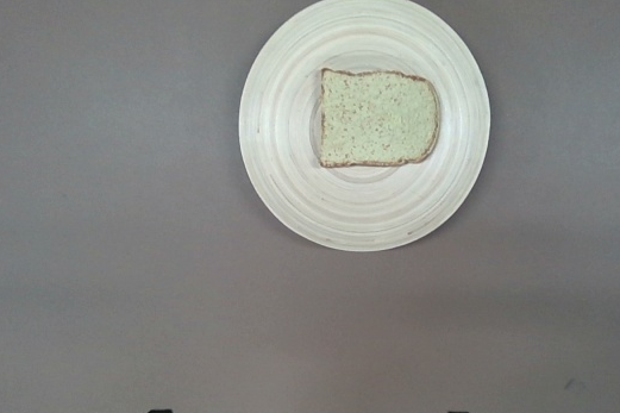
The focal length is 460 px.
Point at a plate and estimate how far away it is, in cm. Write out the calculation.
Pixel: (357, 208)
Edges: (239, 121), (489, 121)
Apparent span = 489 - 239 = 250 px
Actual span ≈ 30.0 cm
Depth = focal length × actual span / apparent span = 460 × 30.0 / 250 = 55.2 cm
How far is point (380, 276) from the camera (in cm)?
63.1
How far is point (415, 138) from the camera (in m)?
0.56
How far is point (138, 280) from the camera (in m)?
0.65
